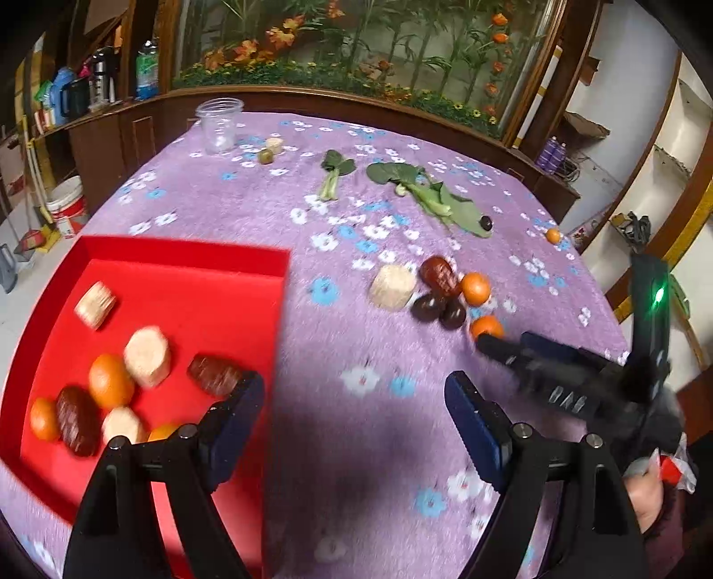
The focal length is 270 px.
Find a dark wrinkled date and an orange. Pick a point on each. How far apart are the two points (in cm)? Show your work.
Dark wrinkled date: at (434, 272), depth ≈ 25.1 cm
Orange: at (473, 284), depth ≈ 25.1 cm
Offset across the image ≈ 4.3 cm
Depth offset = 25.1 - 25.1 = 0.0 cm
Straight-line distance = √(offset across the image² + depth offset²) = √(4.3² + 0.0²) = 4.3 cm
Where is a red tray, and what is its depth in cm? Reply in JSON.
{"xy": [214, 298], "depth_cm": 20.1}
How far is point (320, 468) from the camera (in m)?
0.145
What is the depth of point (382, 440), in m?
0.165
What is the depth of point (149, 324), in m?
0.170
